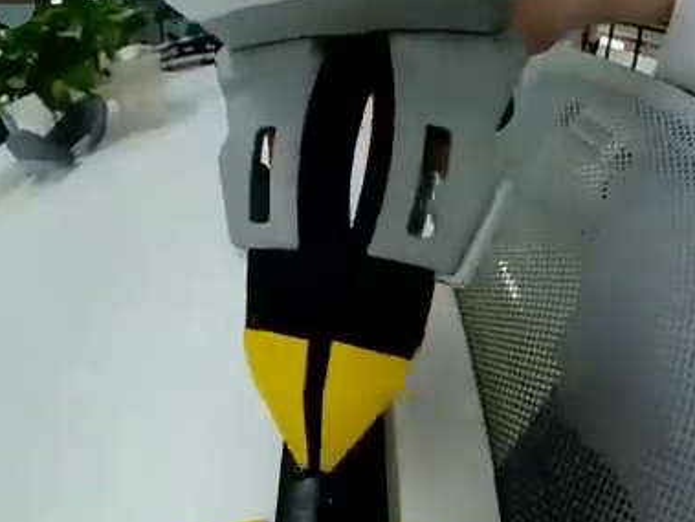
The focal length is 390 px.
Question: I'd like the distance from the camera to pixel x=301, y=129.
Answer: The distance between the lens and pixel x=301, y=129 is 100 millimeters.

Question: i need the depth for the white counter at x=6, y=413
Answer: The white counter at x=6, y=413 is at a depth of 134 millimeters.

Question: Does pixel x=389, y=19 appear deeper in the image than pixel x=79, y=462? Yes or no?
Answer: no

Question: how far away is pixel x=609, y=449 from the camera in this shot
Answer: Relative to the camera, pixel x=609, y=449 sits at a depth of 118 millimeters.

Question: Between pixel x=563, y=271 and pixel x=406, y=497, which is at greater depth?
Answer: Out of pixel x=563, y=271 and pixel x=406, y=497, the one further from the camera is pixel x=563, y=271.

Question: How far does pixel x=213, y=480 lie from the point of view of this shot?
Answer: In this image, the depth of pixel x=213, y=480 is roughly 123 millimeters.

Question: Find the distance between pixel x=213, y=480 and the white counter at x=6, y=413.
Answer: Pixel x=213, y=480 and the white counter at x=6, y=413 are 133 millimeters apart.

